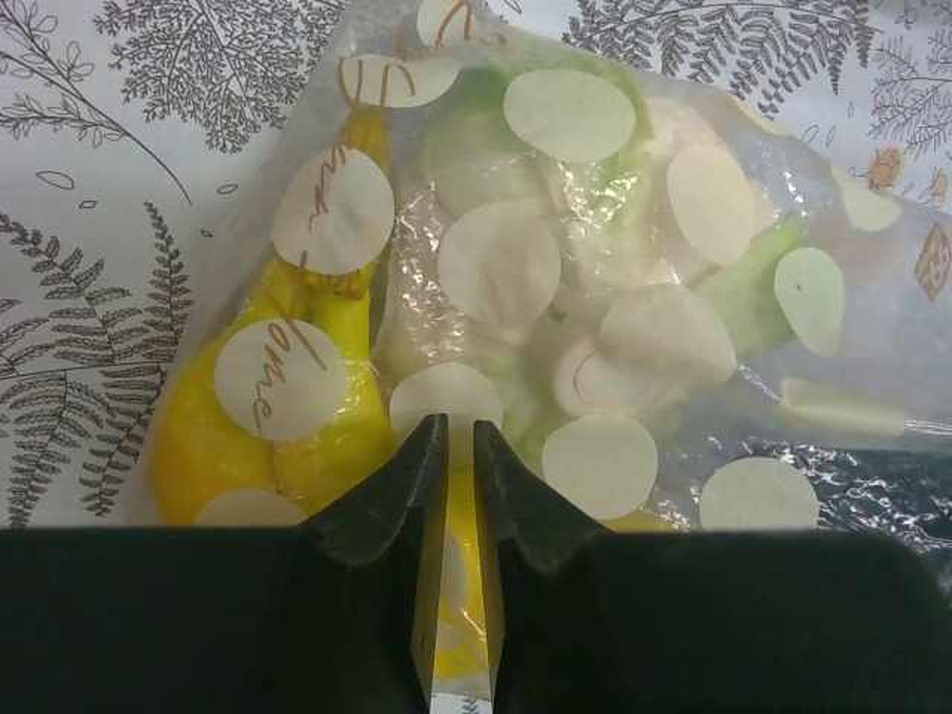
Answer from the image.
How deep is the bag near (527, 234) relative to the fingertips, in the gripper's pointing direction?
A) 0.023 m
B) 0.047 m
A
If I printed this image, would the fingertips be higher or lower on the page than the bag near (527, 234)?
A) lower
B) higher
A
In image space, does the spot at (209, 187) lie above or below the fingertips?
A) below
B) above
B
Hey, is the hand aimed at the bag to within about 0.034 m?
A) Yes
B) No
B
